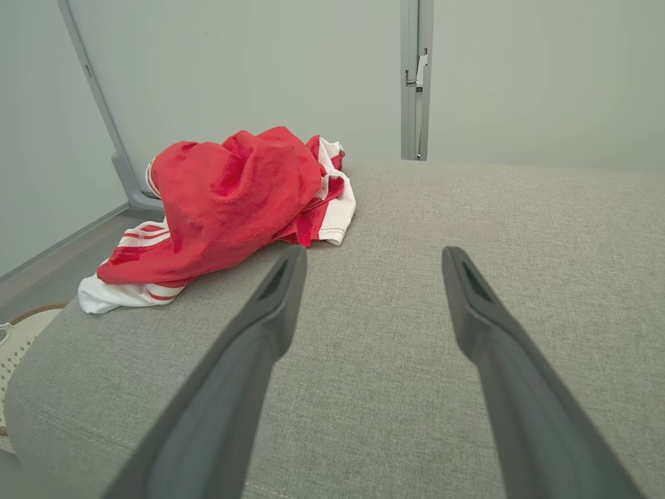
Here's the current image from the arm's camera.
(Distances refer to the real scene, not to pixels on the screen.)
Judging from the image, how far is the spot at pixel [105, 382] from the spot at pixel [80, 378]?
approx 25 mm
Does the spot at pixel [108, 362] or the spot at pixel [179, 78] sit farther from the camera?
Looks like the spot at pixel [179, 78].
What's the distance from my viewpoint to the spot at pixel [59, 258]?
Around 987 mm.
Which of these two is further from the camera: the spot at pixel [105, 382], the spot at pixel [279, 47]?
I think the spot at pixel [279, 47].
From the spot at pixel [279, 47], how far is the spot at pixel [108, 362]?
They're about 704 mm apart.
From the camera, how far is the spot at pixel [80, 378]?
It's roughly 269 mm from the lens.
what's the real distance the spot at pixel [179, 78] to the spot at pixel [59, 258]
About 600 mm, straight-line.
